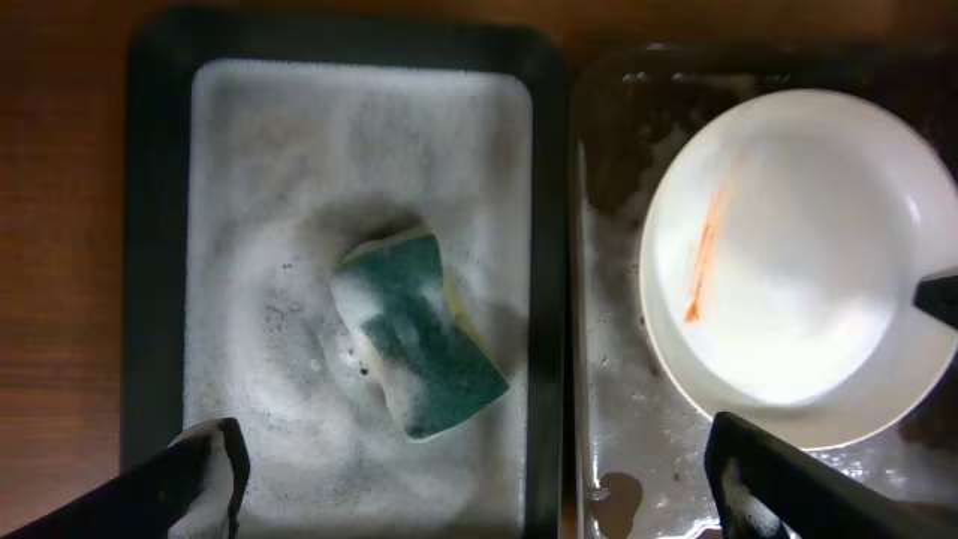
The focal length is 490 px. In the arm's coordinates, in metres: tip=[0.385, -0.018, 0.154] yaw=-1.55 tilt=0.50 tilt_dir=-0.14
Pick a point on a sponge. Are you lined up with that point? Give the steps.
Sponge: at (440, 379)
Spot straight below the gripper: (453, 353)
Gap right in the picture ≈ -0.006 m
Gap up in the picture ≈ -0.011 m
Picture right, in the arm's axes = (cos(yaw), sin(yaw)) = (cos(-1.55), sin(-1.55)) = (0.021, -1.000)
Picture up, in the arm's axes = (-sin(yaw), cos(yaw)) = (1.000, 0.021)
Move = gap right × picture right + gap up × picture up = -0.006 × (0.021, -1.000) + (-0.011) × (1.000, 0.021) = (-0.011, 0.006) m
Target = tip + move = (0.385, -0.018) + (-0.011, 0.006) = (0.374, -0.012) m
Length of the move = √((-0.011)² + 0.006²) = 0.013 m
Lined up (within 0.02 m)? 0.013 < 0.02, so yes
